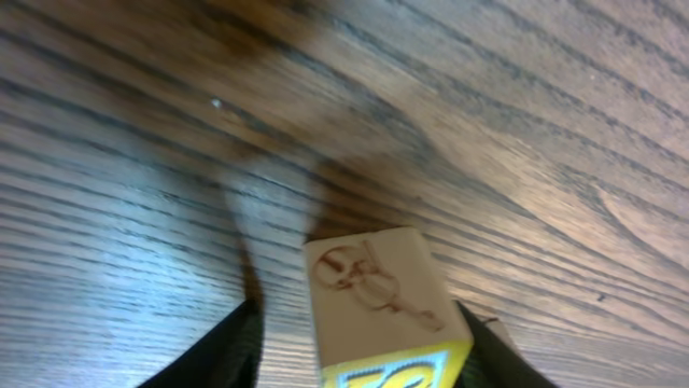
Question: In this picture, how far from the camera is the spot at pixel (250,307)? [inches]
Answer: About 3.4 in.

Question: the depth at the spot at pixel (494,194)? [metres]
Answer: I'd estimate 0.087 m.

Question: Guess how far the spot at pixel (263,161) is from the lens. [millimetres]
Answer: 69 mm.

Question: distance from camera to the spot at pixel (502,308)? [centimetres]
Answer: It's about 12.5 cm away.

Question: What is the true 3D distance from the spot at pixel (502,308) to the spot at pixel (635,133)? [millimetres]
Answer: 71 mm

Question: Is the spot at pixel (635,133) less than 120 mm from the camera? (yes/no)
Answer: Yes

